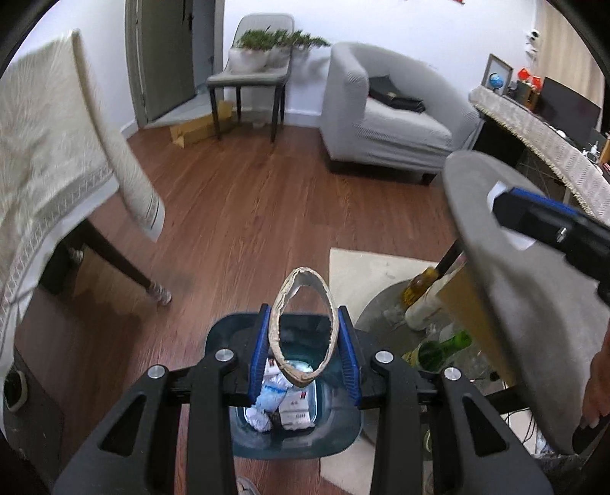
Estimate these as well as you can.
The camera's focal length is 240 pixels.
- Estimate the extra distance from the camera to the grey armchair located at (389, 118) compared with the spot at pixel (446, 372). Answer in metres.
- I'd say 0.754 m.
- The spot at pixel (316, 167) farther than the spot at pixel (410, 327) by? Answer in metres.
- It's 0.627 m deeper.
- nearer the camera? the spot at pixel (308, 160) or the spot at pixel (378, 283)
- Pretty sure it's the spot at pixel (378, 283).
- distance camera the spot at pixel (419, 80)
Answer in metres.
- About 0.931 m from the camera.
- what depth is the spot at pixel (302, 173) at
Answer in metres.
- Close to 1.081 m.
